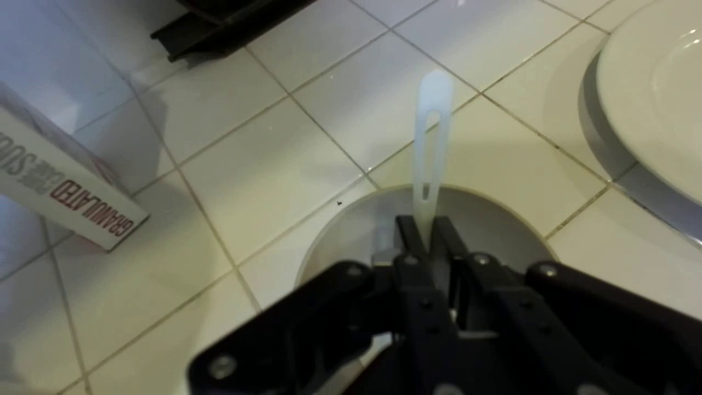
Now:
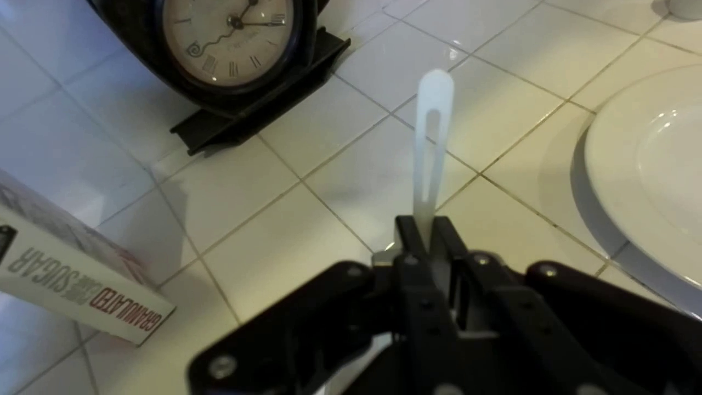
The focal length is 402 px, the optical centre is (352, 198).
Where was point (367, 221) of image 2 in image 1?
[357, 138]
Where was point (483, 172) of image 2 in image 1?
[485, 92]
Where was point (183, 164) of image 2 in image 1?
[165, 75]
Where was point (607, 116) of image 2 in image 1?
[625, 34]
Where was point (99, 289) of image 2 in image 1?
[61, 180]
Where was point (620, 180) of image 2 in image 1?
[632, 99]
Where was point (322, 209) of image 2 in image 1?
[310, 124]
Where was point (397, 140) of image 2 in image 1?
[395, 57]
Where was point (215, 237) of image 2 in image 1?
[194, 149]
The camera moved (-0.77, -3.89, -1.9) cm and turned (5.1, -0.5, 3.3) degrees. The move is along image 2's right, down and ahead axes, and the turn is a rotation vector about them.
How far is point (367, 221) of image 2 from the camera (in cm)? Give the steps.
Match in image 1: (357, 138)
Lens distortion: small
Corrected for the turn = (357, 138) rotated by (-5.1, 0.5, -3.3) degrees = (358, 174)
Shift in y = 174 − 221 = -47 px
Pixels from centre = 174 − 198 = -24 px
Depth = (focal length × move down − pixels from centre × move ahead) ÷ shift = (402 × (-3.89) − (-24) × (-1.9)) ÷ (-47) = (-1563.78 − 45.6) ÷ (-47) = -1609.38 ÷ (-47) = 34.2 cm
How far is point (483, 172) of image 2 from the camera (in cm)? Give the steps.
Match in image 1: (485, 92)
Lens distortion: small
Corrected for the turn = (485, 92) rotated by (-5.1, 0.5, -3.3) degrees = (481, 122)
Shift in y = 122 − 172 = -50 px
Pixels from centre = 122 − 198 = -76 px
Depth = (focal length × move down − pixels from centre × move ahead) ÷ shift = (402 × (-3.89) − (-76) × (-1.9)) ÷ (-50) = (-1563.78 − 144.4) ÷ (-50) = -1708.18 ÷ (-50) = 34.2 cm
